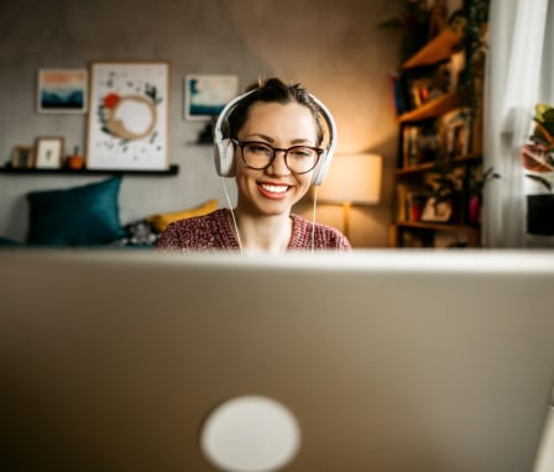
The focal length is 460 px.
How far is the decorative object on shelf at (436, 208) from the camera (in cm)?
268.4
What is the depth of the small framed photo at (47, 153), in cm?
343.9
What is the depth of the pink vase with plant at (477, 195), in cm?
227.5
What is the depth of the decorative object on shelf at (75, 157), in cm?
336.7
